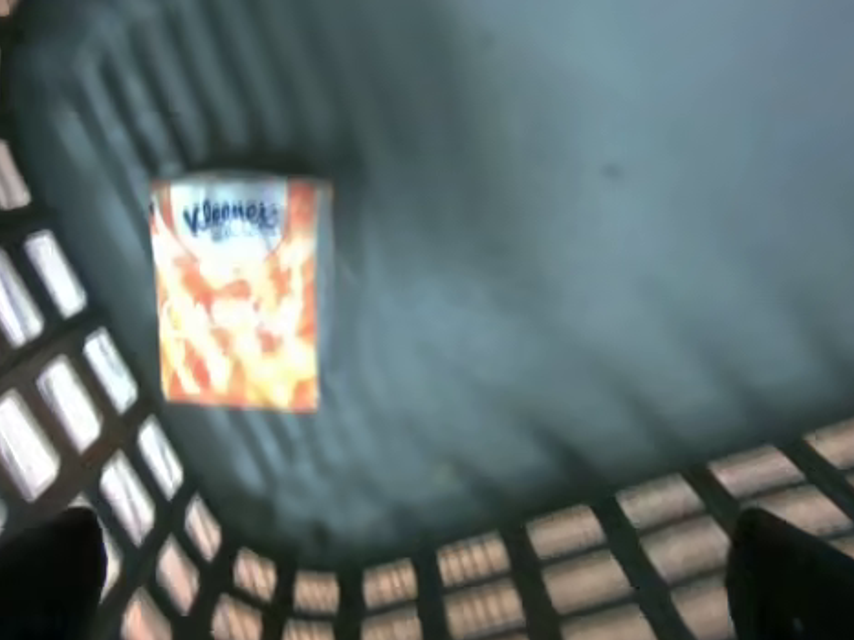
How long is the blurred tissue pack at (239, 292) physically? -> 3.0 inches
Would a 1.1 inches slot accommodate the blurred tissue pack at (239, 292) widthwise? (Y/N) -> N
